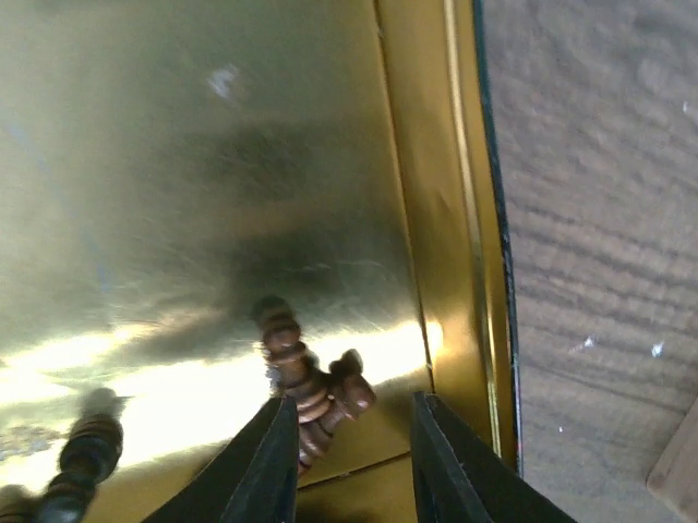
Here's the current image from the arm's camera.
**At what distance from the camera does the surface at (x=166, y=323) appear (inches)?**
Roughly 4.7 in

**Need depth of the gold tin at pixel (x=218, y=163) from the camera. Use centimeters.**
Roughly 11.3 cm

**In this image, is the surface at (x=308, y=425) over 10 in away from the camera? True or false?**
False

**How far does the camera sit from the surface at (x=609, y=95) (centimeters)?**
Roughly 13.8 cm

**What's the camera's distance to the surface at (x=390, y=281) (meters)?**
Roughly 0.131 m

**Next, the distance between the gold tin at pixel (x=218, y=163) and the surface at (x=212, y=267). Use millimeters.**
Roughly 28 mm

